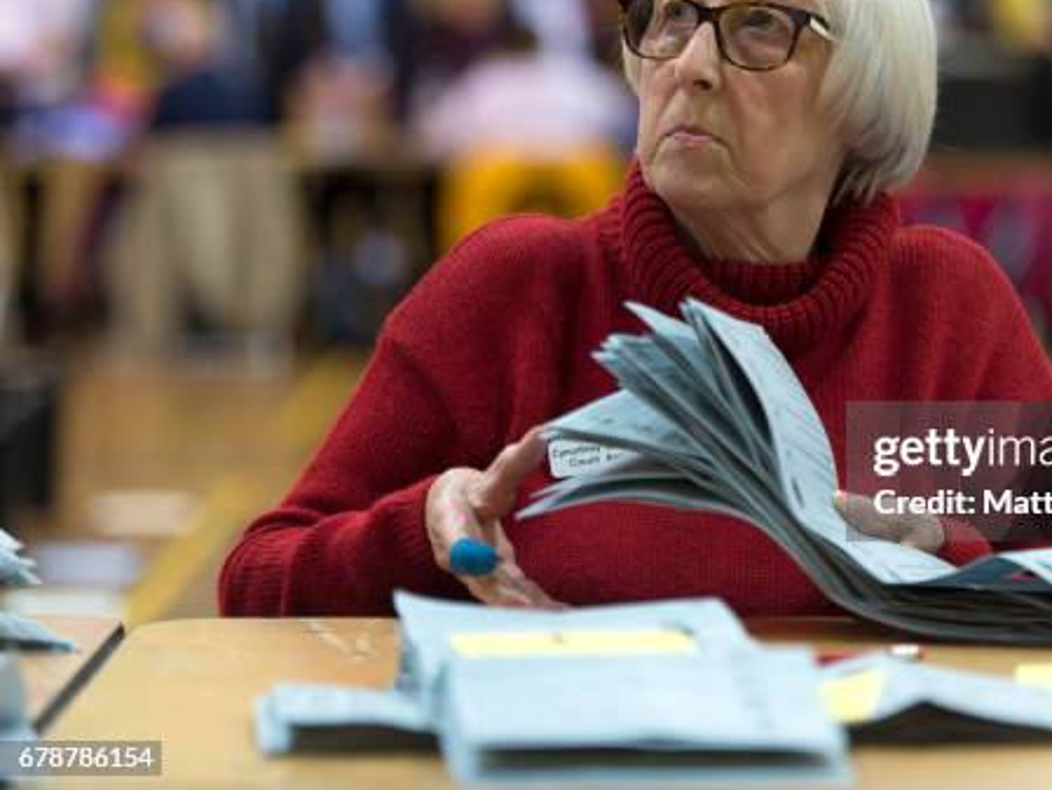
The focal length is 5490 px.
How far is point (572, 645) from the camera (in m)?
3.525
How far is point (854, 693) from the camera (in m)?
3.502
